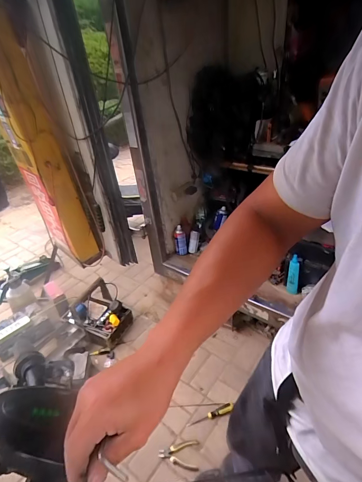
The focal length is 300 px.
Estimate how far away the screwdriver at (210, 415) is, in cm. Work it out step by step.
Edge pixels: (188, 424), (232, 409)
Actual size across the view ≈ 19.0 cm
Size in the image = √((232 - 188)² + (424 - 409)²) = 46 px
Depth = focal length × actual size / size in the image = 300 × 19.0 / 46 = 123.9 cm
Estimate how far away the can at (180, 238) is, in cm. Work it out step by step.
Edge pixels: (178, 224), (183, 255)
Actual size across the view ≈ 16.9 cm
Size in the image = √((183 - 178)² + (255 - 224)²) = 31 px
Depth = focal length × actual size / size in the image = 300 × 16.9 / 31 = 163.5 cm
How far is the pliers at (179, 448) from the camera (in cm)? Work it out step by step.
Edge pixels: (159, 451), (198, 469)
Actual size across the view ≈ 16.4 cm
Size in the image = √((198 - 159)² + (469 - 451)²) = 43 px
Depth = focal length × actual size / size in the image = 300 × 16.4 / 43 = 114.4 cm
